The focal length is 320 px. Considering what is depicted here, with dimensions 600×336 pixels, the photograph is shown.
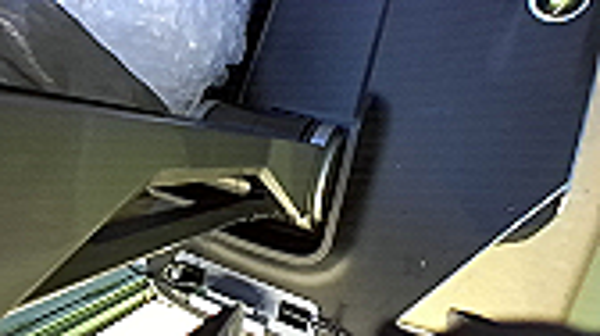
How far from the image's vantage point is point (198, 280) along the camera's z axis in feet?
1.512

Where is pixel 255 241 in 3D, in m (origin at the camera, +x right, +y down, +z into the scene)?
(-0.055, 0.092, 0.405)

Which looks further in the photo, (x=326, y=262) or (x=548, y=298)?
(x=548, y=298)

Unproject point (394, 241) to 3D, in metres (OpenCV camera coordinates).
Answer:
(0.107, 0.082, 0.362)

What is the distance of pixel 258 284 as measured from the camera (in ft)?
1.381

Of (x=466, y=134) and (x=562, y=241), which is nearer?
(x=466, y=134)

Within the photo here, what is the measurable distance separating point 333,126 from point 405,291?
19.8cm

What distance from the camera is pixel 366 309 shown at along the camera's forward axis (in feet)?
1.207

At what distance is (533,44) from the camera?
0.350 meters

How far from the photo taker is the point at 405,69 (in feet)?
1.274

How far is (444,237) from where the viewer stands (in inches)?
13.78

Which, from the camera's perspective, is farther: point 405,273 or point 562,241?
point 562,241

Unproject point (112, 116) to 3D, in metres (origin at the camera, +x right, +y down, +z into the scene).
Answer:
(-0.072, -0.020, 0.124)

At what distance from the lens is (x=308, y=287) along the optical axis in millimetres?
391

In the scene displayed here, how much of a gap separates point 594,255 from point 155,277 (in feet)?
2.111

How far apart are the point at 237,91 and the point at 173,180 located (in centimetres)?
33.6

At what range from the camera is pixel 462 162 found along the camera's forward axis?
355 millimetres

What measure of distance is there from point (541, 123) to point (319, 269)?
28.8 cm

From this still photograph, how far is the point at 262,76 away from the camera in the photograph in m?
0.458

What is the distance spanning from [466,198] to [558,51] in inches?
7.17

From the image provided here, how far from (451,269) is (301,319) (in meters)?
0.182
